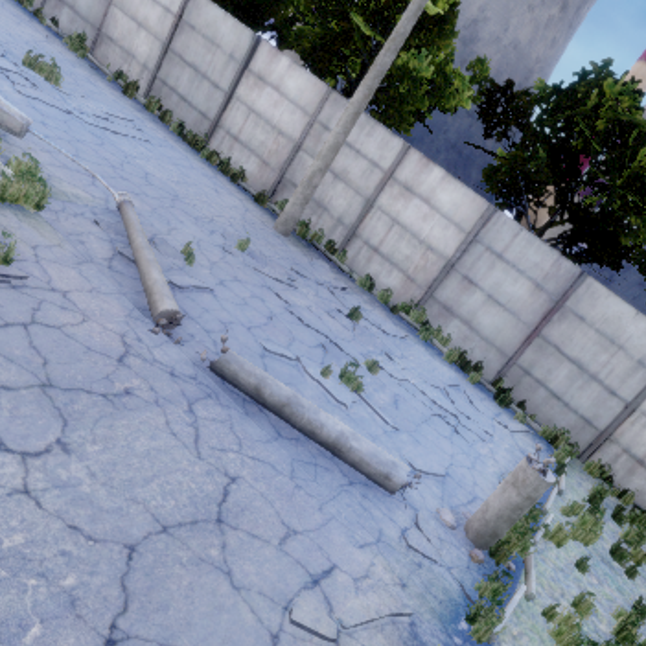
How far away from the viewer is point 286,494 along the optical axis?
6563 mm

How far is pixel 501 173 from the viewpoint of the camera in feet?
68.8

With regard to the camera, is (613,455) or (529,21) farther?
(529,21)

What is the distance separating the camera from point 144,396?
668 cm

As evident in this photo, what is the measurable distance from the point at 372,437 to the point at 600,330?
8074mm

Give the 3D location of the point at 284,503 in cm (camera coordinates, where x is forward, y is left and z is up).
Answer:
(641, 40, -201)

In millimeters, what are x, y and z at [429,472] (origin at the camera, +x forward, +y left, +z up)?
(8869, -1678, -2327)

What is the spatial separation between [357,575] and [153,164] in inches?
460

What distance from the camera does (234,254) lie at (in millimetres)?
12501

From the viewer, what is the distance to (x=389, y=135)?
16.4 meters

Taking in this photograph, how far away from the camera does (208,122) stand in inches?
754

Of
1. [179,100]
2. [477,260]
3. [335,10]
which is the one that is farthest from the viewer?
[179,100]

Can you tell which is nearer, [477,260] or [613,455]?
[613,455]

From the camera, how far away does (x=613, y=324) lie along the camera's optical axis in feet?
45.7

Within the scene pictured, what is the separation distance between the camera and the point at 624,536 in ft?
37.1

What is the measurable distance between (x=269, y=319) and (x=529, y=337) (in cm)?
762

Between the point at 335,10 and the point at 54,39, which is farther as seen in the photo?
the point at 54,39

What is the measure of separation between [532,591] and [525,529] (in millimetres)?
1099

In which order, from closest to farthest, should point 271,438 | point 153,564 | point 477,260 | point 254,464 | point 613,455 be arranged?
1. point 153,564
2. point 254,464
3. point 271,438
4. point 613,455
5. point 477,260

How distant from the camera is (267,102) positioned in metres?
18.2

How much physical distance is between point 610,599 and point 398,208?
11.0 m

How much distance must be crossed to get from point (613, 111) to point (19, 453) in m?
19.1

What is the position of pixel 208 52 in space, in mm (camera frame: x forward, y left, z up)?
(18951, 3382, 8167)
